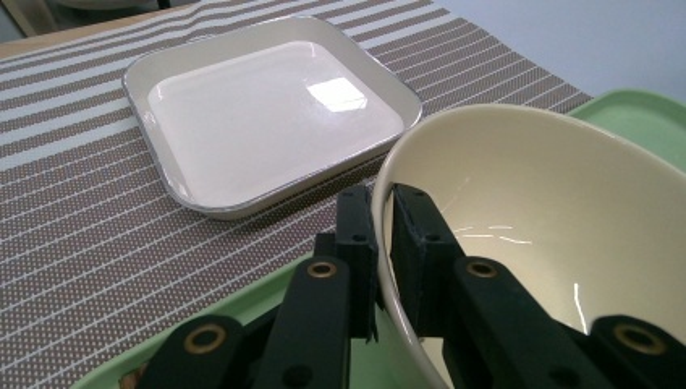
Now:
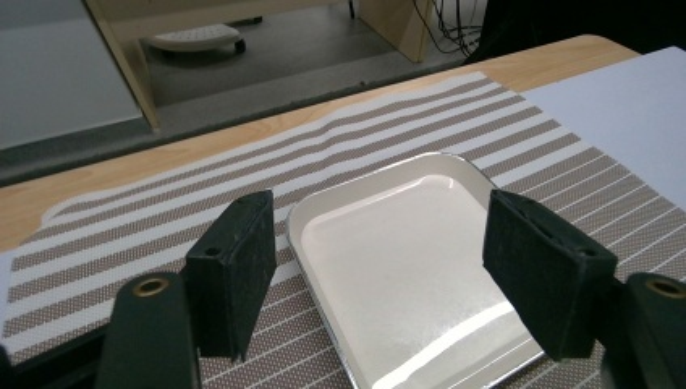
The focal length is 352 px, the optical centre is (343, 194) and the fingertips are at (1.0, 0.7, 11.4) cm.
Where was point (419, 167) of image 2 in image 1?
[283, 32]
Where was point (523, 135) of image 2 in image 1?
[395, 10]
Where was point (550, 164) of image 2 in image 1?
[417, 31]
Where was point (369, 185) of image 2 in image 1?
[226, 46]
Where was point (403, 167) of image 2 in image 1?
[264, 30]
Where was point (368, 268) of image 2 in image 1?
[215, 115]
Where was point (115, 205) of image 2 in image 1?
out of view
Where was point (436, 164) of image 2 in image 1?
[300, 29]
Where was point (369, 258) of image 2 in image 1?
[219, 107]
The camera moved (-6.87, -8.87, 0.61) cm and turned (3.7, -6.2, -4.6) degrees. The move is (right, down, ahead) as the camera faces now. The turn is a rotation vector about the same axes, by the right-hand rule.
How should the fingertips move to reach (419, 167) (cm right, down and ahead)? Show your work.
Same point in image 1: (283, 32)
Lens distortion: small
Without the rotation = (283, 32) rotated by (-3.7, 6.2, 4.6) degrees = (334, 58)
Shift in y = 58 - 167 = -109 px
Pixels from centre = 58 - 194 = -136 px
Depth = (focal length * move down - pixels from centre * move ahead) / shift = (352 * (-8.87) - (-136) * 0.61) / (-109) = (-3122.24 - (-82.96)) / (-109) = -3039.28 / (-109) = 27.9 cm
Right of the camera = (x - centre x) * depth / focal length = (419 - 343) * 27.9 / 352 = 6.0 cm
Down from the camera = (y - centre y) * depth / focal length = (167 - 194) * 27.9 / 352 = -2.1 cm
From the fingertips = (right, down, depth) - fingertips = (6.0, -2.1, 27.9) - (1.0, 0.7, 11.4) = (5.0, -2.8, 16.5) cm
Between the fingers? no
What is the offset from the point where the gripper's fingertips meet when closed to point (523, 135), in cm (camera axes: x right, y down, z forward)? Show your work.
Same point in image 1: (395, 10)
Lens distortion: small
Without the rotation = (395, 10) rotated by (-3.7, 6.2, 4.6) degrees = (446, 40)
Shift in y = 40 - 135 = -95 px
Pixels from centre = 40 - 194 = -154 px
Depth = (focal length * move down - pixels from centre * move ahead) / shift = (352 * (-8.87) - (-154) * 0.61) / (-95) = (-3122.24 - (-93.94)) / (-95) = -3028.3 / (-95) = 31.9 cm
Right of the camera = (x - centre x) * depth / focal length = (523 - 343) * 31.9 / 352 = 16.3 cm
Down from the camera = (y - centre y) * depth / focal length = (135 - 194) * 31.9 / 352 = -5.3 cm
From the fingertips = (right, down, depth) - fingertips = (16.3, -5.3, 31.9) - (1.0, 0.7, 11.4) = (15.3, -6.0, 20.5) cm
Between the fingers? no
